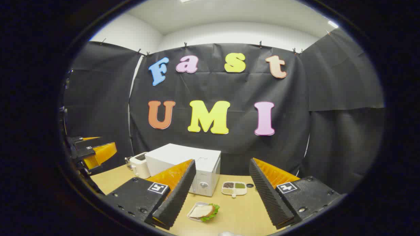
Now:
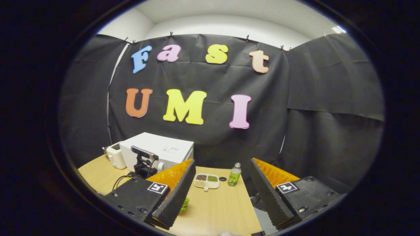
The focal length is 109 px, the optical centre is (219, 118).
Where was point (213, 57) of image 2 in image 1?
[232, 66]
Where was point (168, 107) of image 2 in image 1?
[192, 118]
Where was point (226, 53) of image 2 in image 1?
[243, 61]
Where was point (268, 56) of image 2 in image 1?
[284, 61]
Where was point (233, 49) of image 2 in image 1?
[249, 56]
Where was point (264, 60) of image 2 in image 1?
[280, 65]
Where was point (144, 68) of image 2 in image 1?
[163, 80]
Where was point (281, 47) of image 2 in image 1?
[293, 50]
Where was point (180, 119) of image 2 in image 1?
[205, 130]
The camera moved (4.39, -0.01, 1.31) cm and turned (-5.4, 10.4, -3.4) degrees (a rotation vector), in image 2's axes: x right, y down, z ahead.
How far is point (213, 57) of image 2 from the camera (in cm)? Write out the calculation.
Match in image 1: (232, 66)
Lens distortion: too large to triangulate
Depth ≈ 82.1 cm
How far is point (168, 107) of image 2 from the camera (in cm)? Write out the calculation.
Match in image 1: (192, 118)
Lens distortion: too large to triangulate
Depth ≈ 85.4 cm
